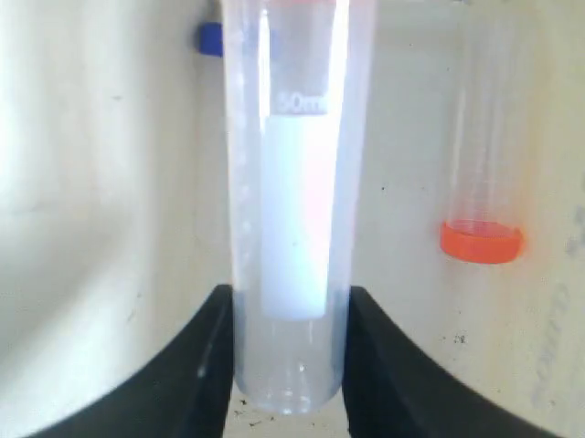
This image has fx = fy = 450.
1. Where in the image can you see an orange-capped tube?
(482, 239)
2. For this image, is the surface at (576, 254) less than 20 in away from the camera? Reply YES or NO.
YES.
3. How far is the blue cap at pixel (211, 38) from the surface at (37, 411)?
Roughly 5.7 in.
